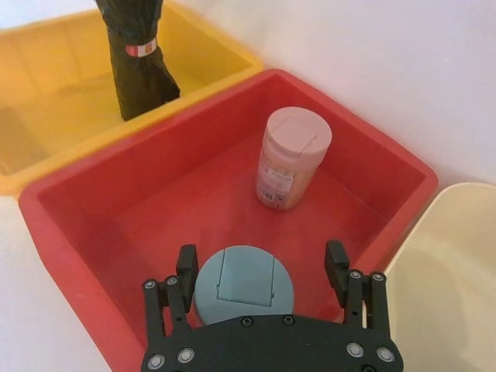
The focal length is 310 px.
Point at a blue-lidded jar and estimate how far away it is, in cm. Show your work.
Position in the image: (243, 284)
Edge pixels: (195, 288), (289, 276)
Size in the image = √((289 − 195)² + (288 − 276)²) = 95 px
Real size ≈ 4.9 cm
Depth = focal length × real size / size in the image = 310 × 4.9 / 95 = 16.0 cm
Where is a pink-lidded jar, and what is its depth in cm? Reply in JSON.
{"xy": [291, 158], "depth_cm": 21.8}
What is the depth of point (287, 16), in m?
0.28
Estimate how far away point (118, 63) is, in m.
0.26
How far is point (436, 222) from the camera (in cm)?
25.6
